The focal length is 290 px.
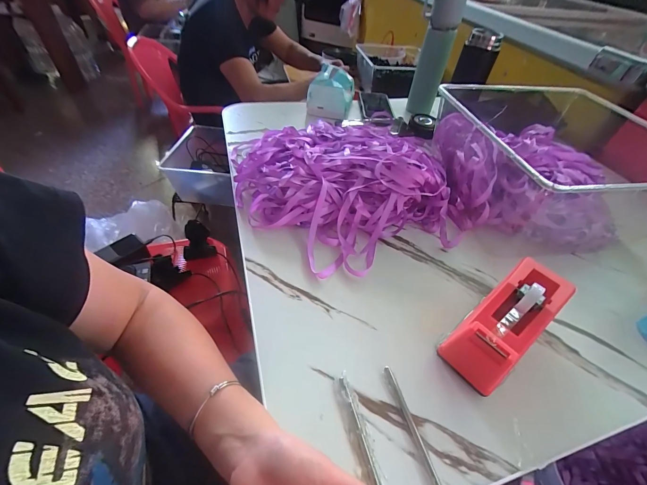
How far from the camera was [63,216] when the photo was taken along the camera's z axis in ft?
0.744

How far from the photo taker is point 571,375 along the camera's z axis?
0.323 metres

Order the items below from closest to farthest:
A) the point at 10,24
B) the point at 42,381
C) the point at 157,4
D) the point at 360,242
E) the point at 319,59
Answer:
the point at 42,381
the point at 360,242
the point at 319,59
the point at 157,4
the point at 10,24

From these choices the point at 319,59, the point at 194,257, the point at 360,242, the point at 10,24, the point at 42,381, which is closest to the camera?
the point at 42,381

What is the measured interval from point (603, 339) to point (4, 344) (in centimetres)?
56.0

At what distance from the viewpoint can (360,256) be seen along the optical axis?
0.406 metres

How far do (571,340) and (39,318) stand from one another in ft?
1.667

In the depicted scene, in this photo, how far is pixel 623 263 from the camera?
44.7cm

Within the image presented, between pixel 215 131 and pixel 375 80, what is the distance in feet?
2.182

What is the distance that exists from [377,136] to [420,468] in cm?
50.8

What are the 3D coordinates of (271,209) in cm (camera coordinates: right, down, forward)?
(-7.8, -5.0, 43.6)

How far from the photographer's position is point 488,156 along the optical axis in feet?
1.543

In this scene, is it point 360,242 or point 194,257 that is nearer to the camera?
point 360,242

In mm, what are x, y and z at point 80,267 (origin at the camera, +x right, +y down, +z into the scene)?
(-194, 20, 235)

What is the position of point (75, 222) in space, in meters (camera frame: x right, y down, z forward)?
(-0.198, -0.016, 0.235)

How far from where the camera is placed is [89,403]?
0.182 m

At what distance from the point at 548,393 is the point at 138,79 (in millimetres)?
2768

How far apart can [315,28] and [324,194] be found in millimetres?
2563

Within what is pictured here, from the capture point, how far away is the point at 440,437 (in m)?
0.271

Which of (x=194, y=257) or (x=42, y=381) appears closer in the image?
(x=42, y=381)

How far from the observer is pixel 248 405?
0.256 metres

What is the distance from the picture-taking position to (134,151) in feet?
5.706

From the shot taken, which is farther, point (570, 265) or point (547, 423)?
point (570, 265)
